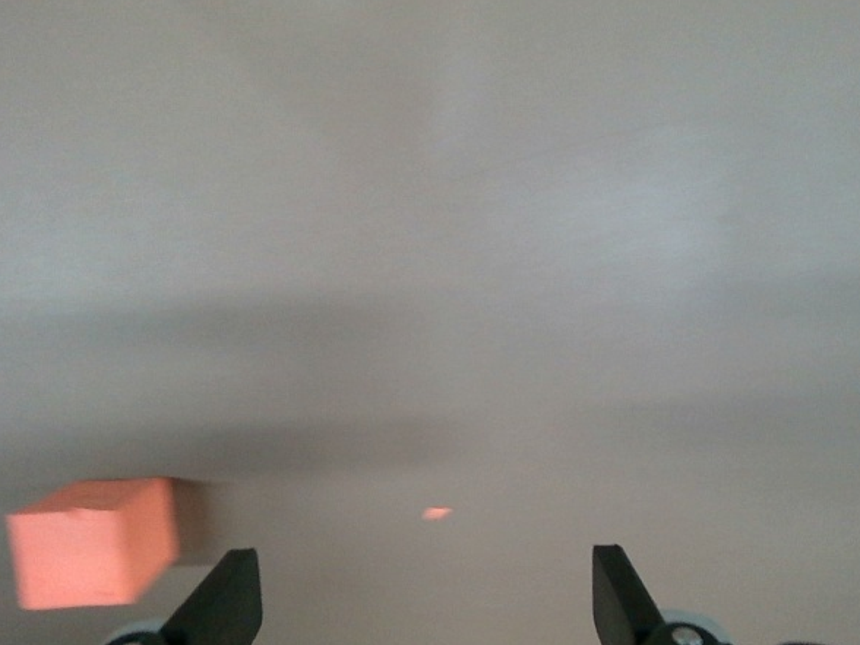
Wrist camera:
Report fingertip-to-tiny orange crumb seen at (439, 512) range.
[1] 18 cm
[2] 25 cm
[2]
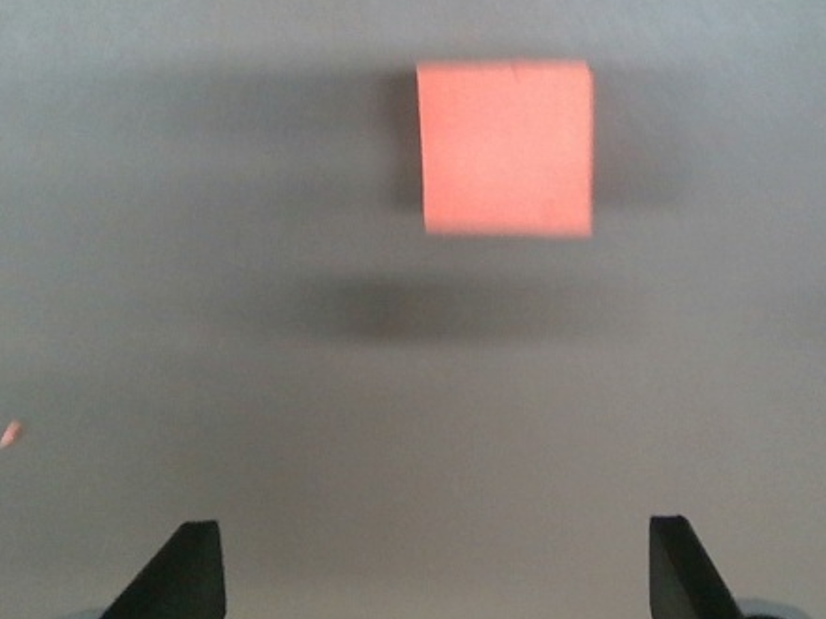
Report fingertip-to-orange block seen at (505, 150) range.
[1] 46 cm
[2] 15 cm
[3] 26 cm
[2]
